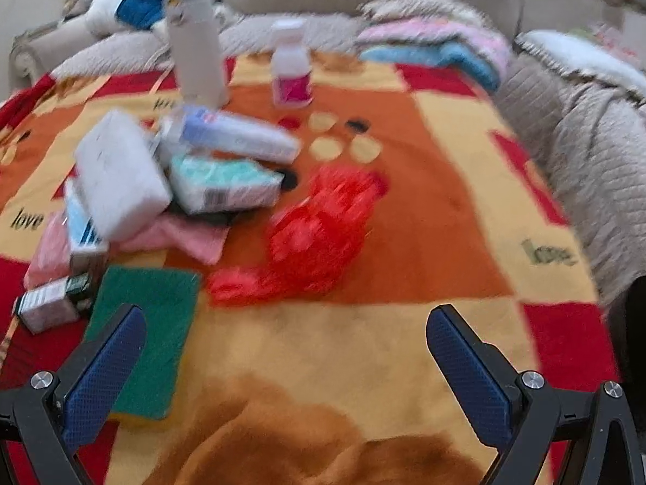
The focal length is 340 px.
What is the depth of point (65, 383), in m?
0.062
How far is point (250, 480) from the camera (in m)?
0.129
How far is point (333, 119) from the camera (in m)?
0.390
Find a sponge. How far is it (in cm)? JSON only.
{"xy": [126, 191], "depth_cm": 20.8}
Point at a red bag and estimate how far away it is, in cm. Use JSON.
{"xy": [312, 240], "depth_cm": 19.3}
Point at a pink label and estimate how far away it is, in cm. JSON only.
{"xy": [292, 90], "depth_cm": 39.2}
